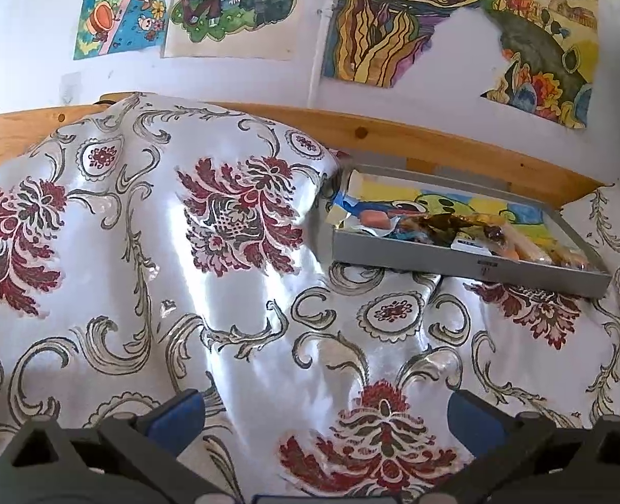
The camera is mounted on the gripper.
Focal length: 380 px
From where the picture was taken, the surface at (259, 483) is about 172 millimeters away.
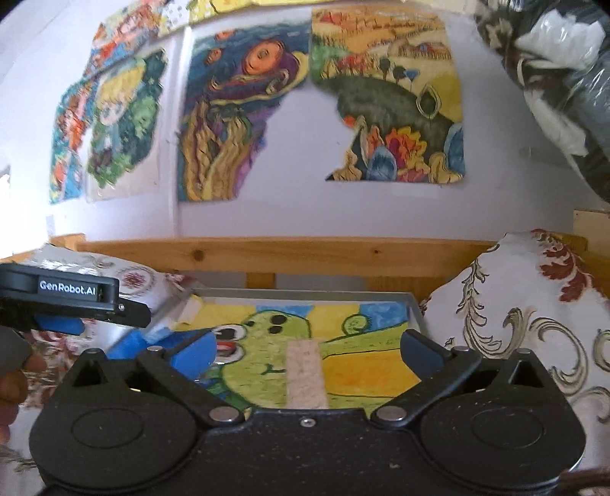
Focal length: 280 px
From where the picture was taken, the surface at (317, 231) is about 485 millimeters away.
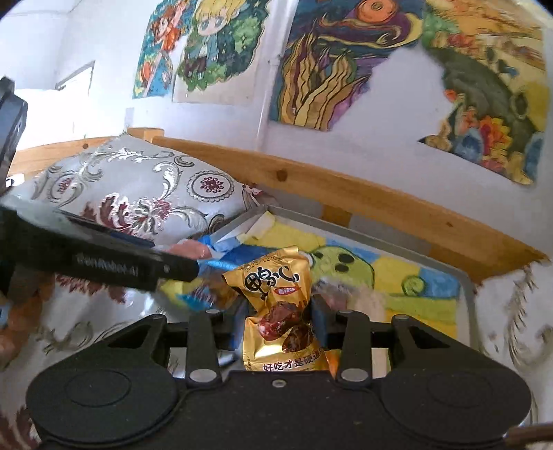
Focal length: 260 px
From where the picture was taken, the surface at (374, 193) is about 374 millimeters away.
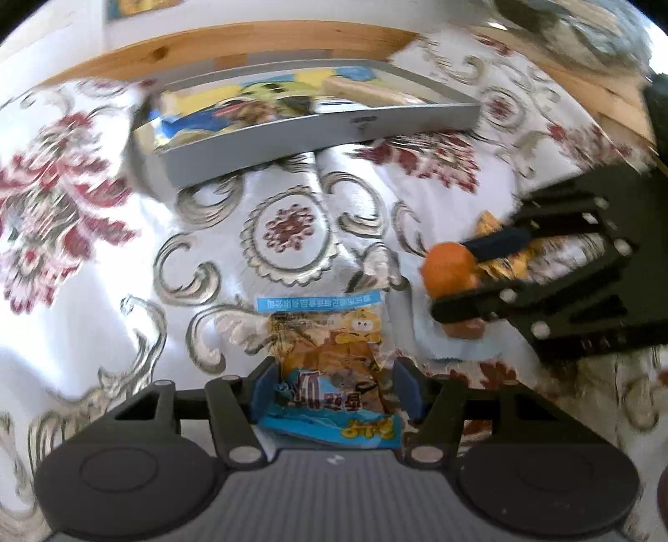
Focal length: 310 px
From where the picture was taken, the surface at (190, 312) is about 163 millimeters away.
